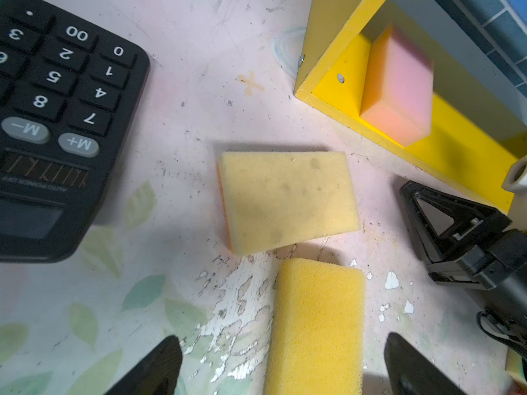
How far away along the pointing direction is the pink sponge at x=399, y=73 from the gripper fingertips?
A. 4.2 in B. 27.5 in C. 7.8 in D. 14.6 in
C
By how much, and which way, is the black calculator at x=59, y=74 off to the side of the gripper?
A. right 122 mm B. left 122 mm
B
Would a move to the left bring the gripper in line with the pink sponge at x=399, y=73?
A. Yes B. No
B
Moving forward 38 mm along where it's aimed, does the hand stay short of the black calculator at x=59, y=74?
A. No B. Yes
B
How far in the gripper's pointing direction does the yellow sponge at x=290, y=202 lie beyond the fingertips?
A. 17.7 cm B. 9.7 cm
B
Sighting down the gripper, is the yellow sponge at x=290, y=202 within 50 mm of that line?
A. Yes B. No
A
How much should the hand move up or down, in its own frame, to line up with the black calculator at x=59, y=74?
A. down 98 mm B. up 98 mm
B
